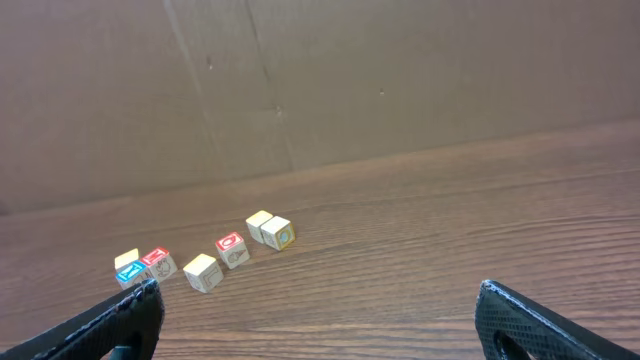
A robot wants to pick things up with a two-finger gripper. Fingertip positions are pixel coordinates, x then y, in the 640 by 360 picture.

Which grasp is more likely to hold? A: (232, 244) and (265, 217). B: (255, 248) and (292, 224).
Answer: B

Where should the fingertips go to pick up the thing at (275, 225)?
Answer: [[258, 251], [294, 225]]

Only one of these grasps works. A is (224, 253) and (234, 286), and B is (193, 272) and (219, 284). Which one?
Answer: B

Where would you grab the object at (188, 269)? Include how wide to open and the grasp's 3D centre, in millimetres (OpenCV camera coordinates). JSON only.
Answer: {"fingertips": [[183, 284], [226, 280]], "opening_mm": 58, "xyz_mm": [-137, 126, 393]}

